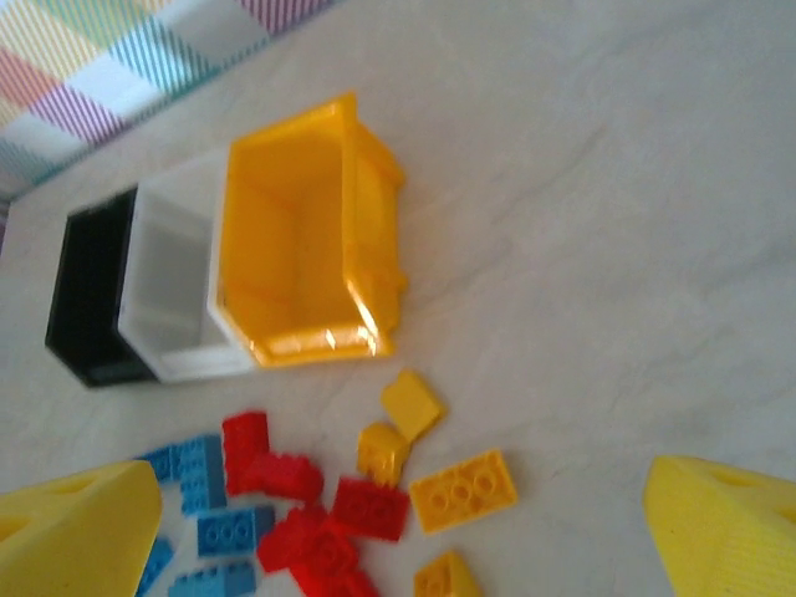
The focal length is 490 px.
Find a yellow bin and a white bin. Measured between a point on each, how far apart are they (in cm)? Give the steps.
Yellow bin: pixel (311, 276), depth ≈ 41.4 cm
White bin: pixel (167, 322), depth ≈ 44.0 cm
Gap across the image ≈ 14.1 cm
Depth gap = 44.0 − 41.4 = 2.6 cm
Straight-line distance = √(gap across the image² + depth gap²) = √(14.1² + 2.6²) = 14.3 cm
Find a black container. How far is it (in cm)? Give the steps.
Pixel: (83, 338)
Opposite edges: (85, 209), (102, 386)
Apparent size = √((102 − 85)² + (386 − 209)²) = 178 px
Real size ≈ 18.0 cm
Depth = focal length × real size / apparent size = 490 × 18.0 / 178 = 49.6 cm
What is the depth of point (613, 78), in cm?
32.8
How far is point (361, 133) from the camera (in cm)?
34.0
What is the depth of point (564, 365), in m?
0.30
